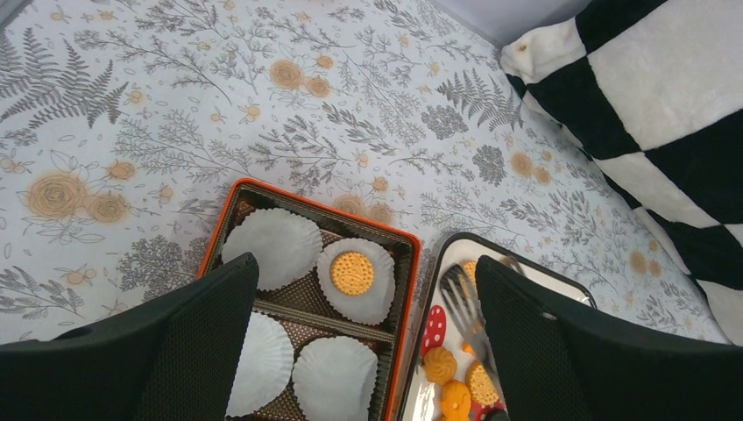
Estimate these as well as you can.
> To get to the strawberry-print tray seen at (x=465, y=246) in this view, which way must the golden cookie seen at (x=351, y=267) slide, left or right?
Right.
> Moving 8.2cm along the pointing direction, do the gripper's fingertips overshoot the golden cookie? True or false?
False.
